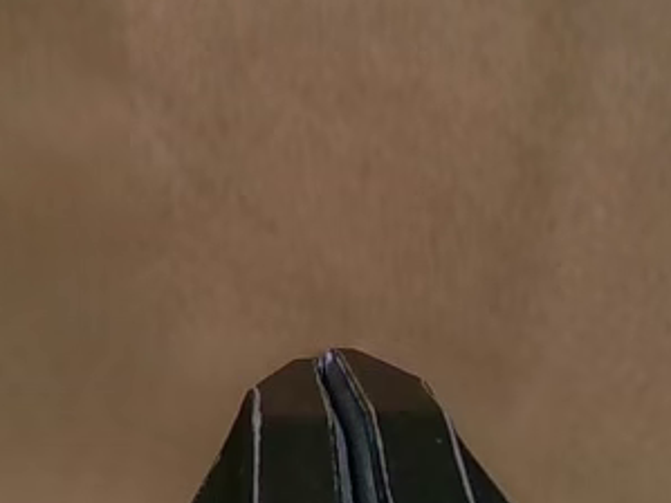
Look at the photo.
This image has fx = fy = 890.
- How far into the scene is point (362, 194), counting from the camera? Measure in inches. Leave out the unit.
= 3.6
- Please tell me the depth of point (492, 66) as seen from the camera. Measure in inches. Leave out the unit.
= 3.4
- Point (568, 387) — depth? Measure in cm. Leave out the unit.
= 9.6
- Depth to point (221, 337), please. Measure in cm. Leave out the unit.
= 9.9
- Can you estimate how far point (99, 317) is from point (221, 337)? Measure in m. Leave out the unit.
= 0.014
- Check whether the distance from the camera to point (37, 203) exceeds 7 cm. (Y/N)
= Y
